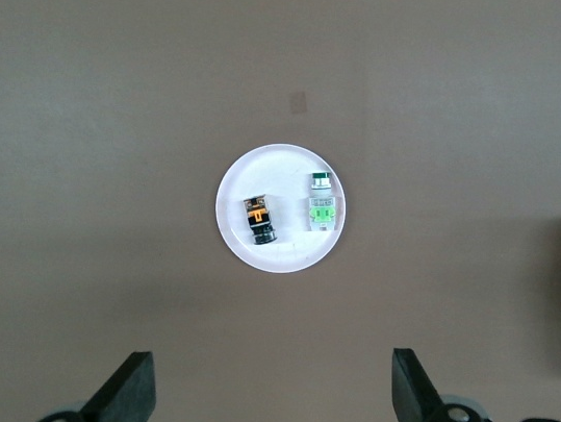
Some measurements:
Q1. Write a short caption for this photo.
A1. Two small objects on a white plate

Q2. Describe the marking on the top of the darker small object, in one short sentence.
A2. It has an orange T-like marking on a black background.

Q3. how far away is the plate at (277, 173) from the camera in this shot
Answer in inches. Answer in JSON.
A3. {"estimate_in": 23.0}

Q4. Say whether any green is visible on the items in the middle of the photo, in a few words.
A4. Yes, there is green.

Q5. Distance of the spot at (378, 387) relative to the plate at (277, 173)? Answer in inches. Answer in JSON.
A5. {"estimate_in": 14.3}

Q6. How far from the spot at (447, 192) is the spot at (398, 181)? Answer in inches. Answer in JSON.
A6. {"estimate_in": 2.9}

